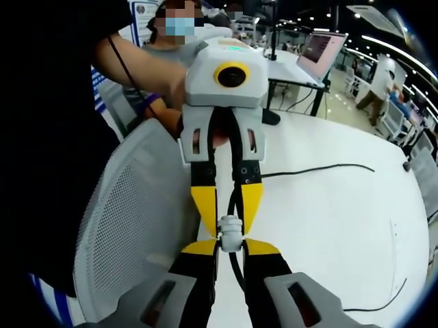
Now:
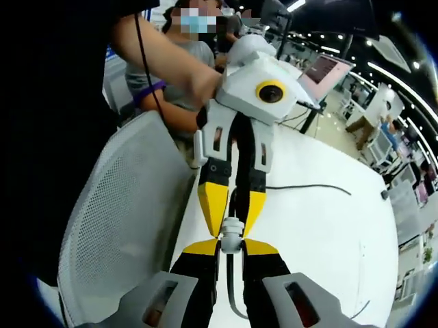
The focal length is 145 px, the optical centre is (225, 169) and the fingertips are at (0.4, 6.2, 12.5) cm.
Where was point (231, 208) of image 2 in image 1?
[232, 203]
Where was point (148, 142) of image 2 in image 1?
[152, 149]
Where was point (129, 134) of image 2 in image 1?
[131, 145]
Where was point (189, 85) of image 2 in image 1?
[169, 91]
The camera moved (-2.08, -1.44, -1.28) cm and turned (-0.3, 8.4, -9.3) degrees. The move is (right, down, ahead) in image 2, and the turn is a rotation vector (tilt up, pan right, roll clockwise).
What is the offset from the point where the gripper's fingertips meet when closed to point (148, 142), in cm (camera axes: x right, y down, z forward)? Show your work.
Match in image 1: (152, 149)
Lens distortion: too large to triangulate
Estimated depth ≈ 24.4 cm
Right of the camera ≈ -14.6 cm
Down from the camera ≈ -5.2 cm
From the fingertips = (right, down, depth) − fingertips = (-14.6, -5.2, 24.4) − (0.4, 6.2, 12.5) = (-15.0, -11.4, 11.9) cm
If I closed now, would that point be between the fingertips? no
